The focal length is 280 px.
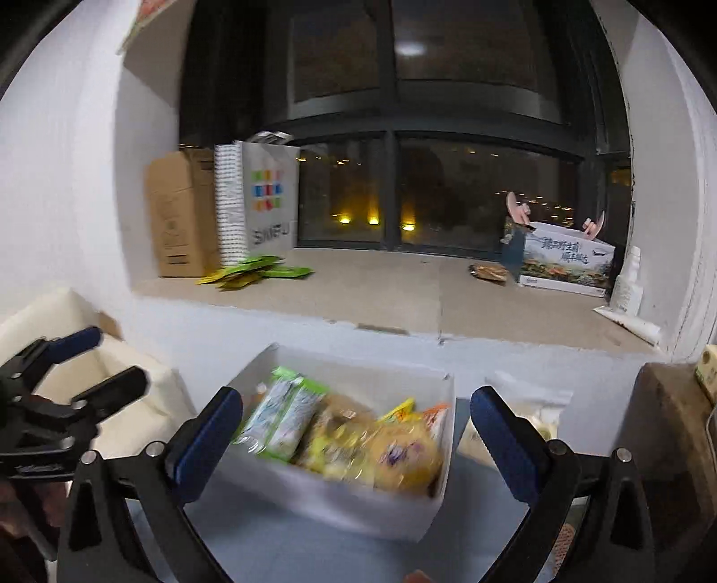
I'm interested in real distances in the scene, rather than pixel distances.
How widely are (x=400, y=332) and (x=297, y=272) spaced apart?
1.132 ft

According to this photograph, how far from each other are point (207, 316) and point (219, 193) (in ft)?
1.291

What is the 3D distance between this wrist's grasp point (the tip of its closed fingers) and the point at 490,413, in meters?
0.064

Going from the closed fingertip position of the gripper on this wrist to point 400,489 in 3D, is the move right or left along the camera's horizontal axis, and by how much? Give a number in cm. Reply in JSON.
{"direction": "right", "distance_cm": 4.6}

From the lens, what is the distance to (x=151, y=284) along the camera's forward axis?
2.396ft

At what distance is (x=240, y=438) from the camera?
28.2 centimetres

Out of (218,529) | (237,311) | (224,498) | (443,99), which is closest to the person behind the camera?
(218,529)

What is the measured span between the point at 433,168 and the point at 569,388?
29.67 inches

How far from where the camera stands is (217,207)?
0.728 meters

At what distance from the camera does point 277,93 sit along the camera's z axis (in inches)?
37.05

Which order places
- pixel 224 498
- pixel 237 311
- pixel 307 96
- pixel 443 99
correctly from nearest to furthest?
pixel 224 498
pixel 237 311
pixel 443 99
pixel 307 96

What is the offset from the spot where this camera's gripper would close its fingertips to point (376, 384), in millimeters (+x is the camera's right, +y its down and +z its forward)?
(32, 73, 268)

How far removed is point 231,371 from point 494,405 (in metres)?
0.663

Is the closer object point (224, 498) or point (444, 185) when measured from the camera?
point (224, 498)

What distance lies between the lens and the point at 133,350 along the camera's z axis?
0.797 m

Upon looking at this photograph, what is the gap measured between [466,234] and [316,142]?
629 mm

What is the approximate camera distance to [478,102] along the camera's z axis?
2.105 feet

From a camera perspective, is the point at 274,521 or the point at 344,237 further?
the point at 344,237

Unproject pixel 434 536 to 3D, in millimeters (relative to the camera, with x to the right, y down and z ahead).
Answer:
(96, 269, 235)

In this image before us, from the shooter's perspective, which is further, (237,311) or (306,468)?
(237,311)

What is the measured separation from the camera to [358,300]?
1.837ft

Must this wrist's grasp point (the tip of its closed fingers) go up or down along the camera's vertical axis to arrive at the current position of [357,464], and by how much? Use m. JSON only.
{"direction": "down", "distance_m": 0.125}

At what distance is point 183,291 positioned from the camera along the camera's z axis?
65.0cm

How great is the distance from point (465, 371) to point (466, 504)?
22.7 cm

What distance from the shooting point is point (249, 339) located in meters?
0.562

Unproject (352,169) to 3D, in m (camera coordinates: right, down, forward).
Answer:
(-0.005, -0.494, 0.885)

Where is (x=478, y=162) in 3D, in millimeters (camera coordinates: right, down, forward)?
(408, -481, 737)
